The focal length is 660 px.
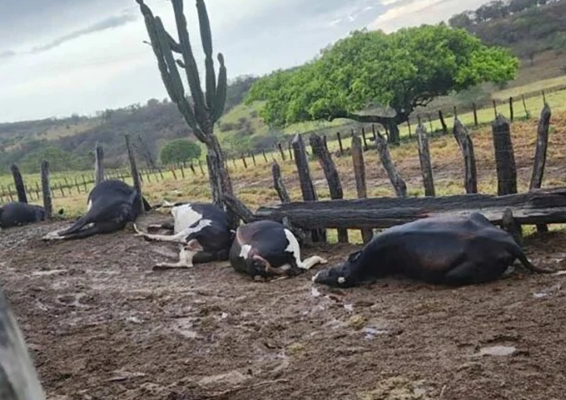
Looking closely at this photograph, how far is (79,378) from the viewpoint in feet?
12.8

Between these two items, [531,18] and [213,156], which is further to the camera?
[531,18]

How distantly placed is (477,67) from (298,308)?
2003 cm

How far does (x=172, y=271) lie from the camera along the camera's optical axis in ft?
23.2

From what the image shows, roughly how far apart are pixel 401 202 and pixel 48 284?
376cm

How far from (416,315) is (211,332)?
4.62 ft

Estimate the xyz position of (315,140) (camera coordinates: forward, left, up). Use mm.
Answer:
(8278, -405, 744)

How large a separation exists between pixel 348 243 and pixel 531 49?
53.8 meters

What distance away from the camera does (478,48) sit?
79.9 ft

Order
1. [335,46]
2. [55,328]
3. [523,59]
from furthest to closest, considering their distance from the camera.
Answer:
[523,59], [335,46], [55,328]

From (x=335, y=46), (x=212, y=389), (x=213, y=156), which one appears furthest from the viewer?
(x=335, y=46)

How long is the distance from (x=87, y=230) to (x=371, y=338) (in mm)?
6665

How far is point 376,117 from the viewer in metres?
24.1

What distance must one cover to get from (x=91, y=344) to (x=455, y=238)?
282 centimetres

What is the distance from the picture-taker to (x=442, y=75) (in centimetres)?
2305

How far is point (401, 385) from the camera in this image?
10.5 ft

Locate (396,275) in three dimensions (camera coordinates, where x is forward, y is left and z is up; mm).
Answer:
(5430, -938, -622)

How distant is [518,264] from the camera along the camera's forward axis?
5138 mm

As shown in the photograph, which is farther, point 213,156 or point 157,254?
point 213,156

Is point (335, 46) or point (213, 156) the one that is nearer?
point (213, 156)

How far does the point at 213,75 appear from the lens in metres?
12.0

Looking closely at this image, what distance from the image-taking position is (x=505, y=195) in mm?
6072

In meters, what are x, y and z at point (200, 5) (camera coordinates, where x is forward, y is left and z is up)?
(12.17, 1.53, 3.61)
